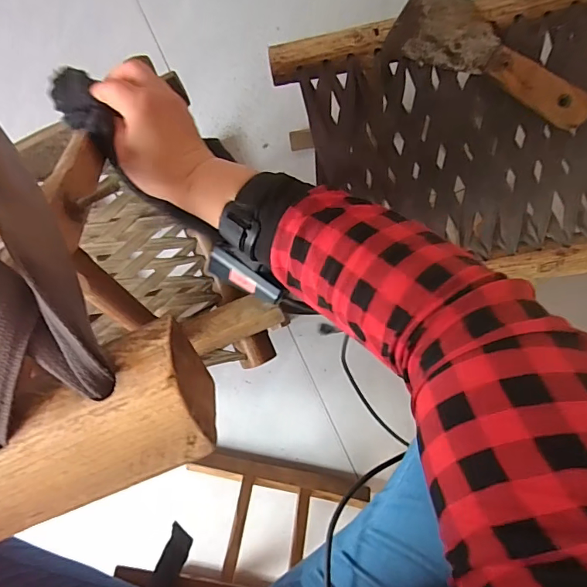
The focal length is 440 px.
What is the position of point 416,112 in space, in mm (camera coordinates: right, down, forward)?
(115, -170, 421)

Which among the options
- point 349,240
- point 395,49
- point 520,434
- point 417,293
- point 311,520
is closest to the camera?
point 520,434

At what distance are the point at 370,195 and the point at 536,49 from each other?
18.8 cm

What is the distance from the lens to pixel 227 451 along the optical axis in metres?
0.747

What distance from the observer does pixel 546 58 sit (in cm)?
40.2

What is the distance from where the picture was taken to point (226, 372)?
0.735m

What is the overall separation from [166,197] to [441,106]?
26.9 cm

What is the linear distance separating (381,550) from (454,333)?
19.3 cm

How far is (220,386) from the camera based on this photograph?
2.417ft

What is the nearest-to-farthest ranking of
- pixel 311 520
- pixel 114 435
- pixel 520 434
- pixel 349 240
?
1. pixel 114 435
2. pixel 520 434
3. pixel 349 240
4. pixel 311 520

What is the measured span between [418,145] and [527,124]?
96 millimetres

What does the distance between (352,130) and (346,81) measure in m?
0.042

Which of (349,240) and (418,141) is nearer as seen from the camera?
(349,240)

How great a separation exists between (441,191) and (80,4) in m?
0.669

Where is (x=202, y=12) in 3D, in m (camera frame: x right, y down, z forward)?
(-0.149, -0.454, 0.709)

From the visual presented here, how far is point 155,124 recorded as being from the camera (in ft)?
1.031

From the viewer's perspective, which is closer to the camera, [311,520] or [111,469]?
[111,469]

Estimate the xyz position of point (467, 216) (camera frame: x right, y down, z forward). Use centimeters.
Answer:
(16.3, -7.2, 42.2)

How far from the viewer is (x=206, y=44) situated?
71.0 cm

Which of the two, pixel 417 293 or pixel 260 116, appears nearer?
pixel 417 293

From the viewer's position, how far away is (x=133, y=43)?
0.704 metres

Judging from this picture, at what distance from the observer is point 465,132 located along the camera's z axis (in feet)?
1.375

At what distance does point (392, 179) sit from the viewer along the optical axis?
0.426 m
